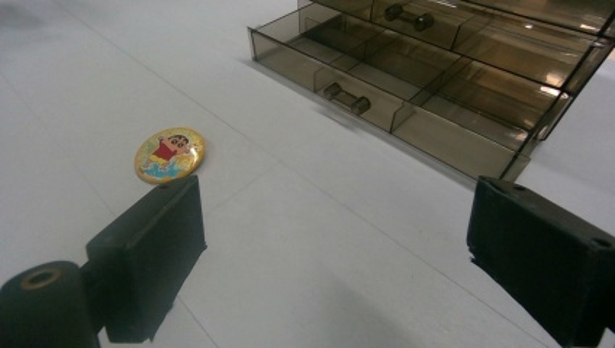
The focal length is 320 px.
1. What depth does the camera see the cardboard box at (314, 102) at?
Cardboard box not visible.
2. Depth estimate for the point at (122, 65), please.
28.2 cm.
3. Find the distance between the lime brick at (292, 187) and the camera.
Lime brick not found.
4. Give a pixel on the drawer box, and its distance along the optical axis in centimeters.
(450, 71), 23.7 cm
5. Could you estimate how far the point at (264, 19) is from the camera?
34.9 cm.
